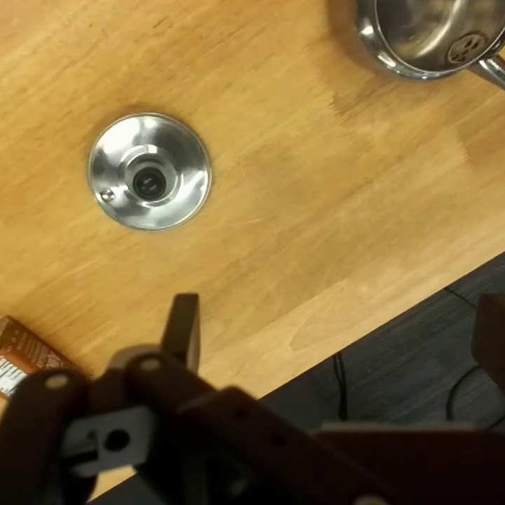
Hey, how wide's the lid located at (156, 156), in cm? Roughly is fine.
10cm
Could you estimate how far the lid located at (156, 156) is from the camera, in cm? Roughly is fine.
39cm
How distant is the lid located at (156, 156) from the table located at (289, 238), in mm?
139mm
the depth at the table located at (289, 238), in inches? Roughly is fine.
18in
